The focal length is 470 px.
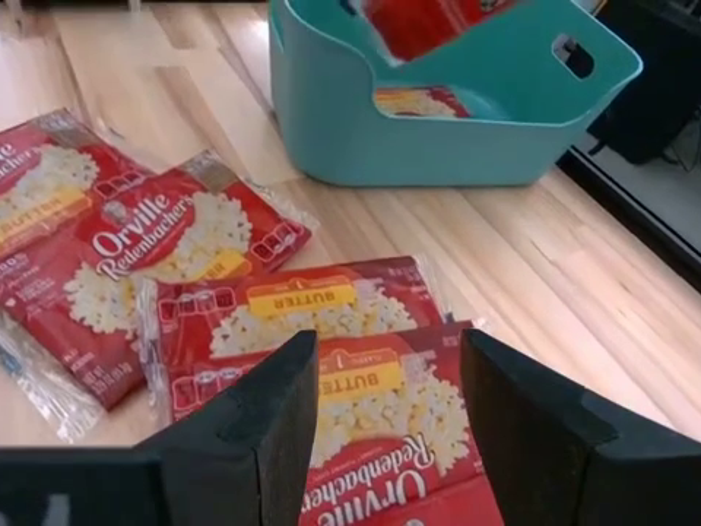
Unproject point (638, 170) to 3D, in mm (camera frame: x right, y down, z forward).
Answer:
(1295, -416, 2112)

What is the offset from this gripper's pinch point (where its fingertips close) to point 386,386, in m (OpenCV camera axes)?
(0.007, 0.043, 0.128)

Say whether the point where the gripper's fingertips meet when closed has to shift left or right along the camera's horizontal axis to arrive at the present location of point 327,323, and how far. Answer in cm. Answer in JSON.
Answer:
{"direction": "left", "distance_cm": 2.3}

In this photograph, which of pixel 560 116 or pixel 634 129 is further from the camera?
pixel 634 129

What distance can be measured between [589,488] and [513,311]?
0.278m

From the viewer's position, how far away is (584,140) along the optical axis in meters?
2.122

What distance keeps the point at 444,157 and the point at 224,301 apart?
0.203 meters

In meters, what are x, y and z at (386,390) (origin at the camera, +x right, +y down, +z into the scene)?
(0.018, 0.064, 0.237)

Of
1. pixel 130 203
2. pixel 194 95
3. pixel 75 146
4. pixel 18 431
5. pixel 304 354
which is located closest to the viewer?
pixel 304 354

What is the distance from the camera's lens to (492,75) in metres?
0.482

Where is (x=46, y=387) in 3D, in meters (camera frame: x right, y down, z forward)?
(-0.147, 0.060, 0.227)

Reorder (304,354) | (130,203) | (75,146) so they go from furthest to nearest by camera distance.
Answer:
1. (75,146)
2. (130,203)
3. (304,354)

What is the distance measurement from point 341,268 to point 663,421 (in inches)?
8.77

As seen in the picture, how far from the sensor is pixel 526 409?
7.5 cm

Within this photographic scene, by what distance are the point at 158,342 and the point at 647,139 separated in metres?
2.404

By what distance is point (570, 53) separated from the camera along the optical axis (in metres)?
0.422

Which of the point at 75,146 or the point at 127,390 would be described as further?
the point at 75,146

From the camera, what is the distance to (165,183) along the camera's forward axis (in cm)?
30.4

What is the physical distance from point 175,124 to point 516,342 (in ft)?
1.001

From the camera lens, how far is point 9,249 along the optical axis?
25.8cm

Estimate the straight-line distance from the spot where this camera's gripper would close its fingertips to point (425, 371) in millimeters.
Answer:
146

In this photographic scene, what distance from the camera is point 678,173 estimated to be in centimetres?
216.9

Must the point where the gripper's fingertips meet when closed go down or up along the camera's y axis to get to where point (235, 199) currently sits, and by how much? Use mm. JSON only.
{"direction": "up", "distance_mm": 60}

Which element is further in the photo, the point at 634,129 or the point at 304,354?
the point at 634,129

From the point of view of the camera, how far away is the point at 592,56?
0.393 m

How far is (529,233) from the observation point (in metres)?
0.386

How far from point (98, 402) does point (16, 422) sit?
34 millimetres
